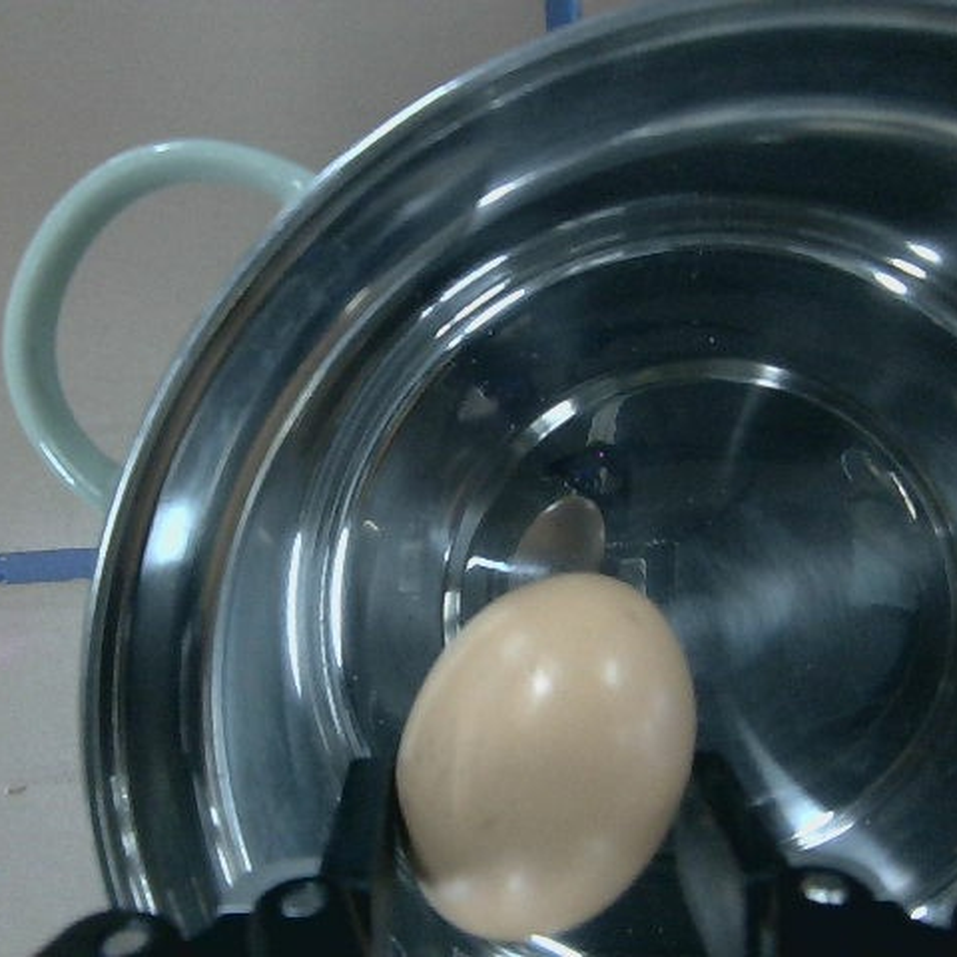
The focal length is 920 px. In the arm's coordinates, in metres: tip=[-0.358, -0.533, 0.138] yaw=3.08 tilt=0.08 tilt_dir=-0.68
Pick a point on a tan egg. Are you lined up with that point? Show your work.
Tan egg: pixel (545, 760)
Going straight down, the gripper lands at: (533, 812)
Error right in the picture ≈ 0.002 m
Error up in the picture ≈ 0.015 m
Picture right, in the arm's axes = (cos(yaw), sin(yaw)) = (cos(3.08), sin(3.08)) = (-0.998, 0.062)
Picture up, in the arm's axes = (-sin(yaw), cos(yaw)) = (-0.062, -0.998)
Move = error right × picture right + error up × picture up = 0.002 × (-0.998, 0.062) + 0.015 × (-0.062, -0.998) = (-0.003, -0.015) m
Goal = tip + move = (-0.358, -0.533) + (-0.003, -0.015) = (-0.361, -0.548) m
Length of the move = √((-0.003)² + (-0.015)²) = 0.015 m
Lined up (within 0.02 m)? 0.015 < 0.02, so yes
